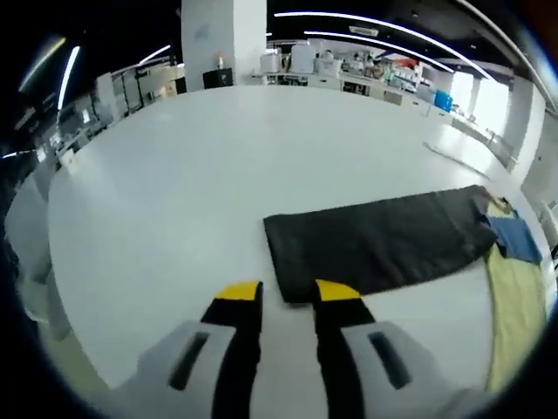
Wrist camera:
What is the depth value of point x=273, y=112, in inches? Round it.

Maybe 18 inches.

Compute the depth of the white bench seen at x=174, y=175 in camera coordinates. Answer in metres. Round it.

Maybe 0.25 metres.

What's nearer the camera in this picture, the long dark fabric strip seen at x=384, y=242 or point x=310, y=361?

Point x=310, y=361 is nearer the lens.

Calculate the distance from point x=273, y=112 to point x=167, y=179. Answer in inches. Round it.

14 inches

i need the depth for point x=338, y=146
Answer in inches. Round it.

Approximately 12 inches.

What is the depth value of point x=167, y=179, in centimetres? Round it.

Roughly 24 centimetres from the viewpoint.

